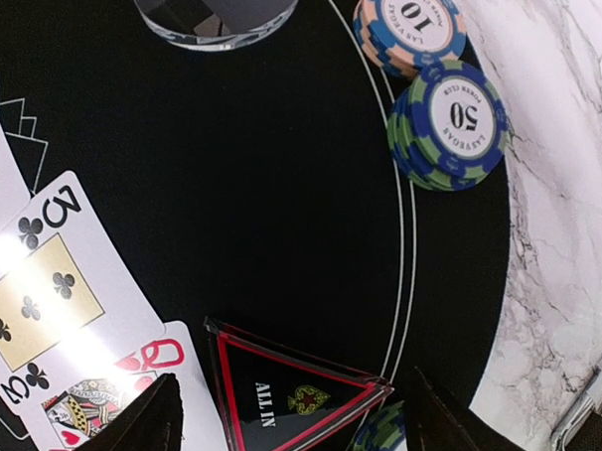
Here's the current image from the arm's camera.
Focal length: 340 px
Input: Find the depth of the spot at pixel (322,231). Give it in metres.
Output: 0.110 metres.
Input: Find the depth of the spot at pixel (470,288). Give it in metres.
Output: 0.122 metres.
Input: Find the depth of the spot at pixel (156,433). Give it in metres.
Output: 0.074 metres.
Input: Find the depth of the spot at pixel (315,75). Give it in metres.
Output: 0.106 metres.
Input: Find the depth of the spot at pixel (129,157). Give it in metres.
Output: 0.097 metres.
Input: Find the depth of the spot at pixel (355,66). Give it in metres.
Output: 0.108 metres.
